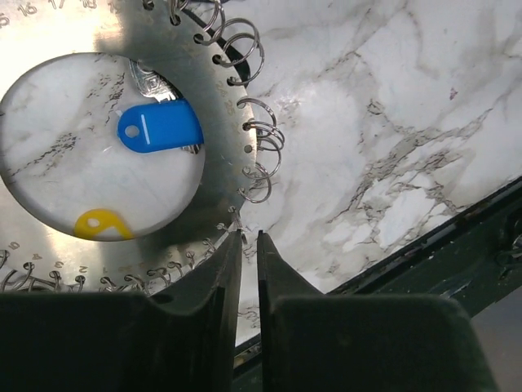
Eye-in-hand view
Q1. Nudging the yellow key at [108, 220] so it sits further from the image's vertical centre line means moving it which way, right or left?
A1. Left

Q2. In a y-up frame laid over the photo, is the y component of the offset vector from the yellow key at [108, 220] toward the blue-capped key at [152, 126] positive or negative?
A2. Positive

